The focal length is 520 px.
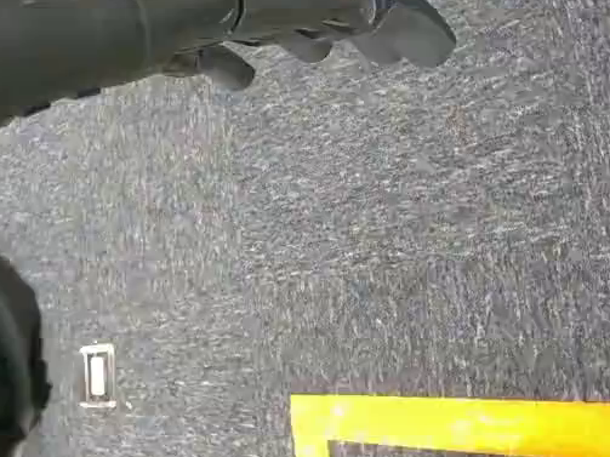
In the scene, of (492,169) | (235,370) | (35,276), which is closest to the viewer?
(492,169)

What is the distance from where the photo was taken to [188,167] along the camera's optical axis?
842 mm

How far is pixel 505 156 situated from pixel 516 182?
0.030m

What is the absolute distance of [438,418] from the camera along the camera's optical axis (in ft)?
1.871

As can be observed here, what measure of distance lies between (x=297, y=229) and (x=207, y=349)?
0.811ft

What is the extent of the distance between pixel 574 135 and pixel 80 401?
946 mm

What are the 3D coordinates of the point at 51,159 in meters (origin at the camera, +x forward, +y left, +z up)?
(1.099, 0.526, 0.144)

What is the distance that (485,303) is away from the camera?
54.7 cm

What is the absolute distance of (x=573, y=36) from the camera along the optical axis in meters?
0.513

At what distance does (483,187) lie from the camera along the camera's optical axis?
1.824 feet

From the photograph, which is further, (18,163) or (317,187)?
(18,163)

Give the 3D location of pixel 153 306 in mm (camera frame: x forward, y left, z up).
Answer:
(879, 252, -129)

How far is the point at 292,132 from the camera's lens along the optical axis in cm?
72.0

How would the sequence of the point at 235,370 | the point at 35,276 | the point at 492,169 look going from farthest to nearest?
the point at 35,276, the point at 235,370, the point at 492,169

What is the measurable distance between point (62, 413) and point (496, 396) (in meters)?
0.856

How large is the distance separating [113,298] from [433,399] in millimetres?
613

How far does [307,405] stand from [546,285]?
0.342 meters

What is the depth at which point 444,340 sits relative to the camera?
0.571 meters

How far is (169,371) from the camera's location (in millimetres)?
851

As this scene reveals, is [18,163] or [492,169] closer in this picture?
[492,169]

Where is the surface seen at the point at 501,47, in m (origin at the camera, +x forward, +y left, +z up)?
(0.556, -0.215, 0.198)

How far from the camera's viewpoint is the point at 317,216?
0.687 m
